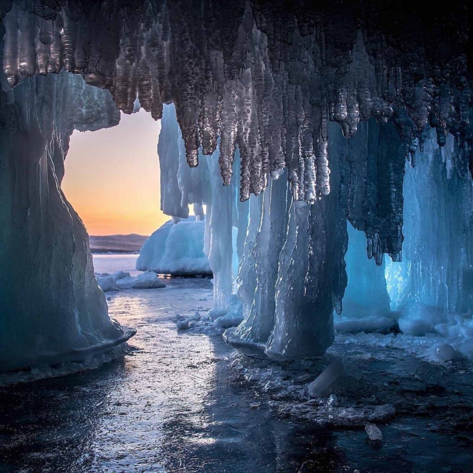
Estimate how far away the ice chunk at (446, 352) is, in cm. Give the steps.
Endpoints: (434, 353), (461, 353)
True size ≈ 36.3 cm
Size in the image = 461 − 434 = 27 px
Focal length ≈ 450 px
Depth = focal length × true size / size in the image = 450 × 36.3 / 27 = 605.0 cm
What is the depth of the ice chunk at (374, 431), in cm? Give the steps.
Endpoints: (365, 432), (381, 432)
True size ≈ 12.3 cm
Size in the image = 381 − 365 = 16 px
Depth = focal length × true size / size in the image = 450 × 12.3 / 16 = 345.9 cm
